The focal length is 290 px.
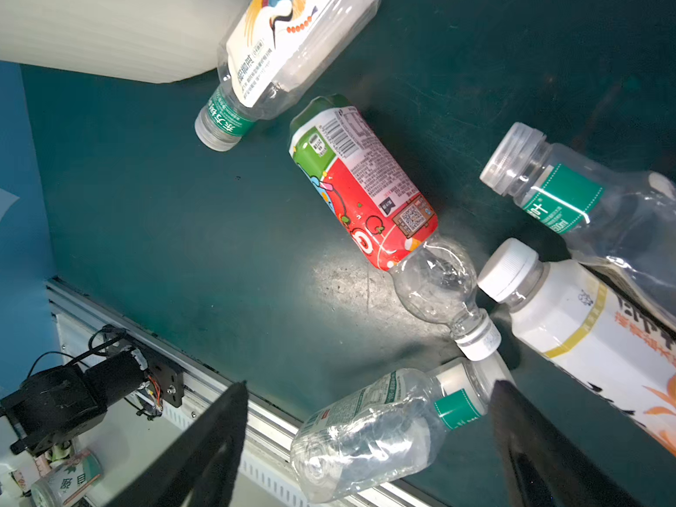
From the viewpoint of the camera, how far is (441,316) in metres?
0.208

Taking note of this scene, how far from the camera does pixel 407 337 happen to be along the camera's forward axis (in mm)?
278

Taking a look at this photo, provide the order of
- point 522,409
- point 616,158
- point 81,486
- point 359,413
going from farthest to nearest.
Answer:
point 81,486
point 359,413
point 616,158
point 522,409

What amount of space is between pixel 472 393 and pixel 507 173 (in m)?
0.152

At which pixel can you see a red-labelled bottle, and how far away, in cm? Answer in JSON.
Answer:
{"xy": [365, 183], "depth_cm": 19.6}

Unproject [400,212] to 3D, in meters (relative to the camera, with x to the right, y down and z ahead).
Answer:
(0.043, -0.026, 0.195)

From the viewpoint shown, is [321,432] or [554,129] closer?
[554,129]

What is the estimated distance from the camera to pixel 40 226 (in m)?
0.622

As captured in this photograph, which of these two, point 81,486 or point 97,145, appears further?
point 81,486

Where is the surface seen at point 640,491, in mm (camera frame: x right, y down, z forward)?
(231, 169, 212)

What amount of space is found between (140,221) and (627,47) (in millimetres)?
527

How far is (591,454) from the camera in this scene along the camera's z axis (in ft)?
0.727

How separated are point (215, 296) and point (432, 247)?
0.298 m

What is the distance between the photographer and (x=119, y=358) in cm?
50.6

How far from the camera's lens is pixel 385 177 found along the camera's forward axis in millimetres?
197

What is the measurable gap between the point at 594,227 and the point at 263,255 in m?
0.287

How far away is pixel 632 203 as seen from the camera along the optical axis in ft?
0.456

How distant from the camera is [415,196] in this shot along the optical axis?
202 millimetres
